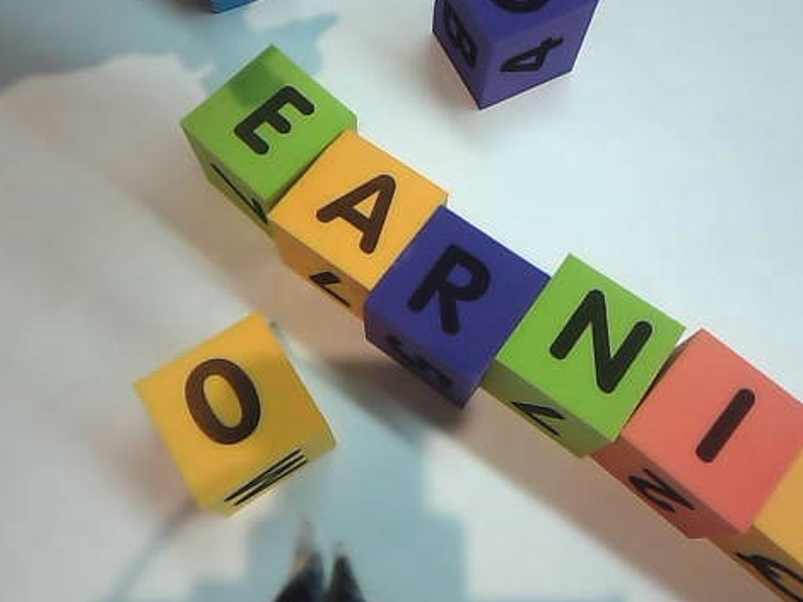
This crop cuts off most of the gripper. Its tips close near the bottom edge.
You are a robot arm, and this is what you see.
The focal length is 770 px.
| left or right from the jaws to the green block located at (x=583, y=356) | right |
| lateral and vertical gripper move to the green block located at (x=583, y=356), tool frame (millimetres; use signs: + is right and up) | 65, -70 |
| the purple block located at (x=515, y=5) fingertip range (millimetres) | 274 |
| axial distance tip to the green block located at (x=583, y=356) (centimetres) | 13.5 |
